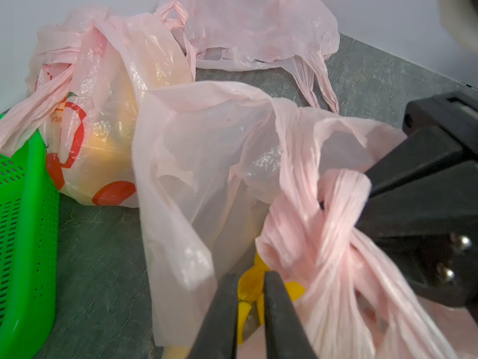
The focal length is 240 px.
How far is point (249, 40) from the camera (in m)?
0.480
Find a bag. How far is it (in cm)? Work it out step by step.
Pixel: (103, 57)
Opposite edges: (55, 185), (132, 16)
Span in the image = √((132 − 55)² + (185 − 16)²) = 186 px
True span ≈ 20.0 cm
Distance from the camera = focal length × true span ÷ span in the image = 240 × 20.0 ÷ 186 = 25.8 cm
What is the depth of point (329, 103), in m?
0.415
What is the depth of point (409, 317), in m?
0.081
